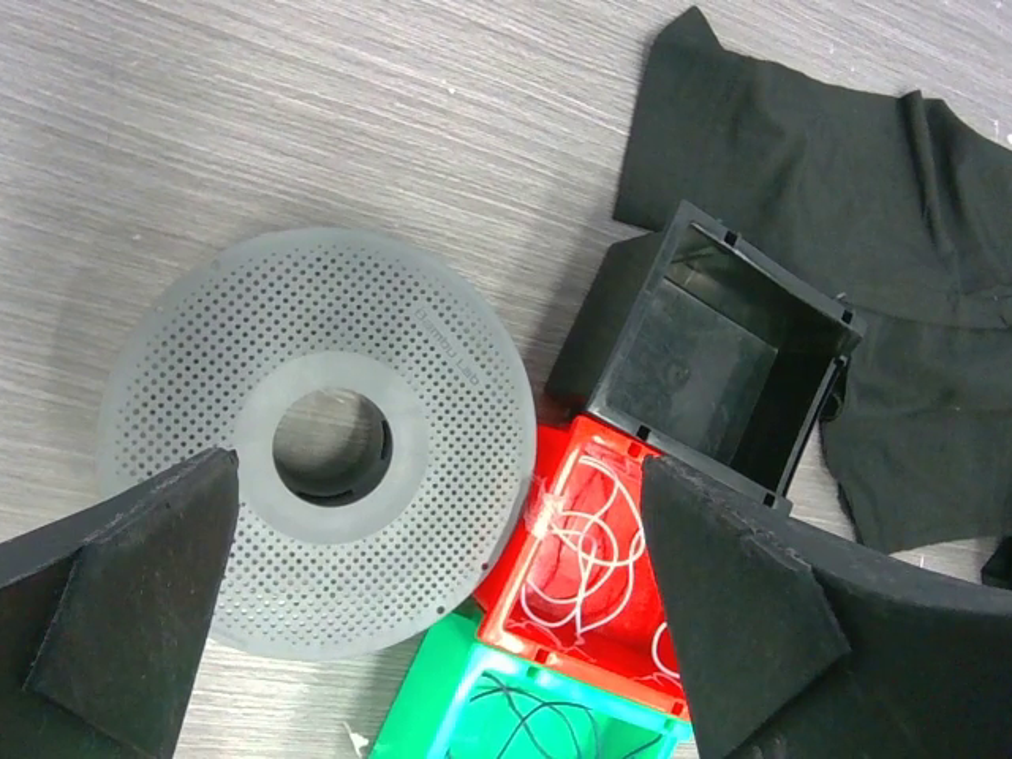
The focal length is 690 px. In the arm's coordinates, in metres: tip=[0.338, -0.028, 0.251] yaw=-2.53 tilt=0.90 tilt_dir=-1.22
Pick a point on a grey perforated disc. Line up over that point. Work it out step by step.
Grey perforated disc: at (411, 362)
Where the gripper would land: (313, 411)
Error right in the picture ~ 0.039 m
Error up in the picture ~ 0.025 m
Picture right, in the arm's axes = (cos(yaw), sin(yaw)) = (cos(-2.53), sin(-2.53)) = (-0.819, -0.574)
Picture up, in the arm's axes = (-sin(yaw), cos(yaw)) = (0.574, -0.819)
Move = error right * picture right + error up * picture up = 0.039 * (-0.819, -0.574) + 0.025 * (0.574, -0.819) = (-0.018, -0.043) m
Target = tip + move = (0.338, -0.028) + (-0.018, -0.043) = (0.320, -0.071) m
Distance to move = sqrt((-0.018)**2 + (-0.043)**2) = 0.047 m
Lined up before the move (within 0.02 m)? 0.047 >= 0.02, so no
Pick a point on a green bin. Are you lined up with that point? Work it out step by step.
Green bin: at (451, 696)
Where the gripper would land: (313, 411)
Error right in the picture ~ 0.058 m
Error up in the picture ~ -0.137 m
Picture right, in the arm's axes = (cos(yaw), sin(yaw)) = (cos(-2.53), sin(-2.53)) = (-0.819, -0.574)
Picture up, in the arm's axes = (-sin(yaw), cos(yaw)) = (0.574, -0.819)
Move = error right * picture right + error up * picture up = 0.058 * (-0.819, -0.574) + (-0.137) * (0.574, -0.819) = (-0.126, 0.079) m
Target = tip + move = (0.338, -0.028) + (-0.126, 0.079) = (0.212, 0.051) m
Distance to move = sqrt((-0.126)**2 + 0.079**2) = 0.149 m
Lined up (within 0.02 m)? 0.149 >= 0.02, so no
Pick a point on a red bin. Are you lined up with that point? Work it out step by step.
Red bin: at (506, 570)
Where the gripper would land: (313, 411)
Error right in the picture ~ 0.087 m
Error up in the picture ~ -0.077 m
Picture right, in the arm's axes = (cos(yaw), sin(yaw)) = (cos(-2.53), sin(-2.53)) = (-0.819, -0.574)
Picture up, in the arm's axes = (-sin(yaw), cos(yaw)) = (0.574, -0.819)
Move = error right * picture right + error up * picture up = 0.087 * (-0.819, -0.574) + (-0.077) * (0.574, -0.819) = (-0.115, 0.013) m
Target = tip + move = (0.338, -0.028) + (-0.115, 0.013) = (0.223, -0.015) m
Distance to move = sqrt((-0.115)**2 + 0.013**2) = 0.116 m
Lined up (within 0.02 m)? 0.116 >= 0.02, so no
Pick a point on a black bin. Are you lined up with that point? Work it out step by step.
Black bin: at (712, 358)
Where the gripper would land: (313, 411)
Error right in the picture ~ 0.257 m
Error up in the picture ~ 0.030 m
Picture right, in the arm's axes = (cos(yaw), sin(yaw)) = (cos(-2.53), sin(-2.53)) = (-0.819, -0.574)
Picture up, in the arm's axes = (-sin(yaw), cos(yaw)) = (0.574, -0.819)
Move = error right * picture right + error up * picture up = 0.257 * (-0.819, -0.574) + 0.030 * (0.574, -0.819) = (-0.193, -0.172) m
Target = tip + move = (0.338, -0.028) + (-0.193, -0.172) = (0.145, -0.200) m
Distance to move = sqrt((-0.193)**2 + (-0.172)**2) = 0.259 m
Lined up (within 0.02 m)? 0.259 >= 0.02, so no
